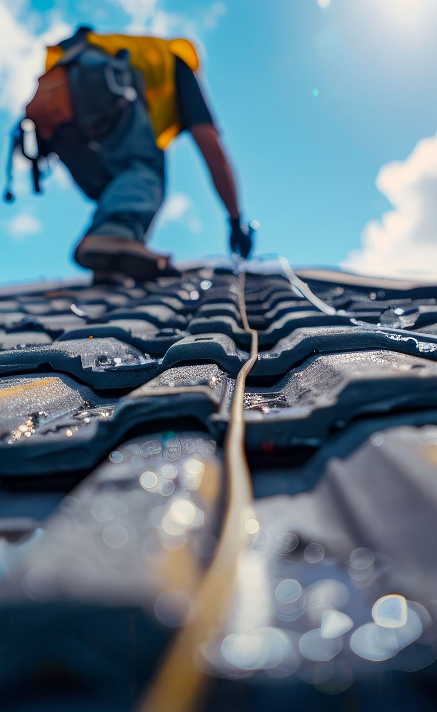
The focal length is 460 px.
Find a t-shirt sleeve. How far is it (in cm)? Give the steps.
Position in the image: (190, 98)
Edges: (178, 57), (197, 123)
Apparent size = sqrt((197 - 178)^2 + (123 - 57)^2) = 69 px
Physical size: about 22.7 cm
Depth = focal length * physical size / apparent size = 460 * 22.7 / 69 = 151.3 cm
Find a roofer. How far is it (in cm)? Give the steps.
Position in the image: (123, 138)
Edges: (87, 27), (160, 272)
Apparent size = sqrt((160 - 87)^2 + (272 - 27)^2) = 256 px
Physical size: about 78.1 cm
Depth = focal length * physical size / apparent size = 460 * 78.1 / 256 = 140.3 cm
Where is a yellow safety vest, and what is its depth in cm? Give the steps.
Position in the image: (152, 70)
Edges: (88, 32), (178, 110)
Apparent size = sqrt((178 - 88)^2 + (110 - 32)^2) = 119 px
Physical size: about 38.1 cm
Depth = focal length * physical size / apparent size = 460 * 38.1 / 119 = 147.3 cm
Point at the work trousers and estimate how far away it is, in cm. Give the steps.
Position in the image: (130, 178)
Edges: (123, 236), (138, 100)
Apparent size = sqrt((138 - 123)^2 + (236 - 100)^2) = 137 px
Physical size: about 41.8 cm
Depth = focal length * physical size / apparent size = 460 * 41.8 / 137 = 140.4 cm
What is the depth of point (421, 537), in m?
0.353
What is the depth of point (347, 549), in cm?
35.8
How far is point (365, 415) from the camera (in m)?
0.415
